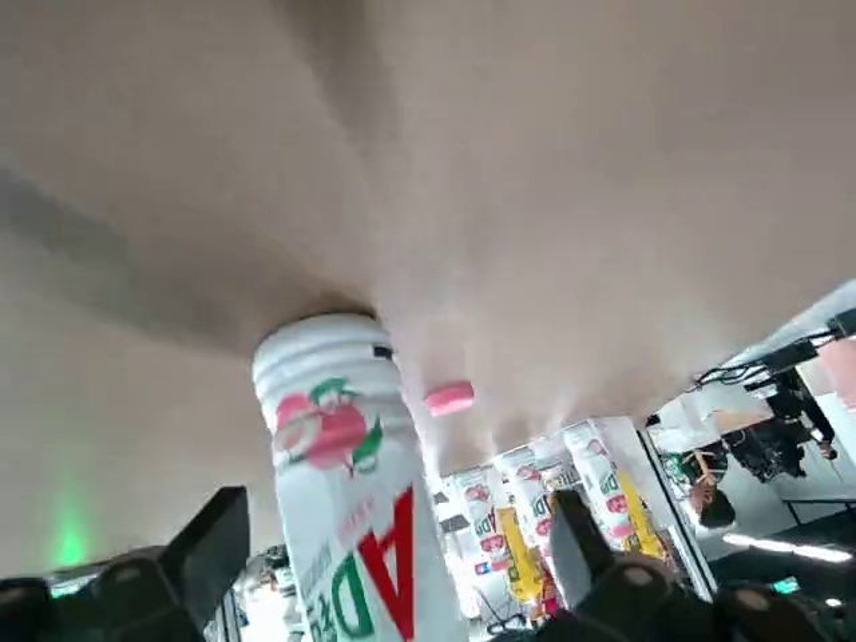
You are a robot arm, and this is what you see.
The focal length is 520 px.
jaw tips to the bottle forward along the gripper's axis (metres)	0.036
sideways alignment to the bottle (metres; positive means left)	0.022
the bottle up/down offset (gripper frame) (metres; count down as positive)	0.017
